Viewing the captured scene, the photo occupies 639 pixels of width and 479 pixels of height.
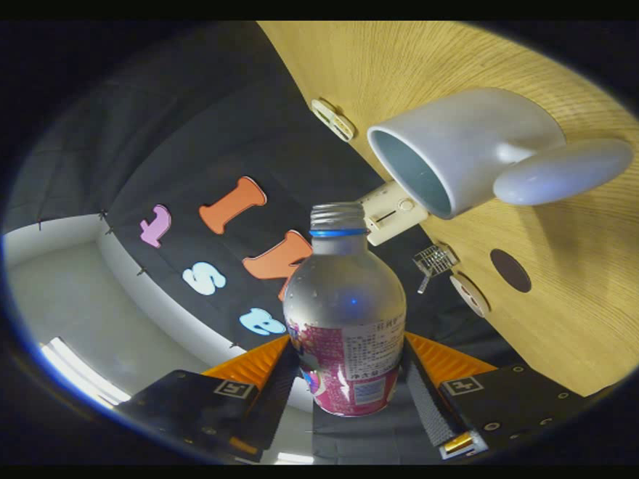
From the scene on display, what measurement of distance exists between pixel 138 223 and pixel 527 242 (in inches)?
46.60

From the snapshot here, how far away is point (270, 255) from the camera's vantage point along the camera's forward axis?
0.753m

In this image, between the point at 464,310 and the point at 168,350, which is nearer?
the point at 464,310

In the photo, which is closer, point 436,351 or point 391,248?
point 436,351

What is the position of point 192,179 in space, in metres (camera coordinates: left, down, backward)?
(0.433, -0.271, -0.716)

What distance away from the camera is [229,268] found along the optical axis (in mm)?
811

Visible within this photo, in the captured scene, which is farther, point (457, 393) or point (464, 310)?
point (464, 310)

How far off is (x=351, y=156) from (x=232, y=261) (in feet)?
1.851

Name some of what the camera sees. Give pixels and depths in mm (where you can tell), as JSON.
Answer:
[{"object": "dark round disc", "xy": [510, 270]}, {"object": "white cup", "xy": [472, 152]}, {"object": "wooden table", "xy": [596, 287]}, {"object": "cream clip", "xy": [332, 120], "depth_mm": 385}]

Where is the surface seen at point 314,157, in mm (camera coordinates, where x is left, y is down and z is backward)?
(19, -293, -638)

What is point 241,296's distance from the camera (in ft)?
2.816

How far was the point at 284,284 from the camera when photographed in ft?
2.628

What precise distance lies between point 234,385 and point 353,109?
1.333ft

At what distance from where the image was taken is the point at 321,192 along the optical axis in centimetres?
67.3

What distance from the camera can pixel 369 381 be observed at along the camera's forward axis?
0.096 meters

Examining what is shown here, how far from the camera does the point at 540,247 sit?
14.9 cm

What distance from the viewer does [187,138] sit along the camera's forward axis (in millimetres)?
660

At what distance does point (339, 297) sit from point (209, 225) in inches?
30.20
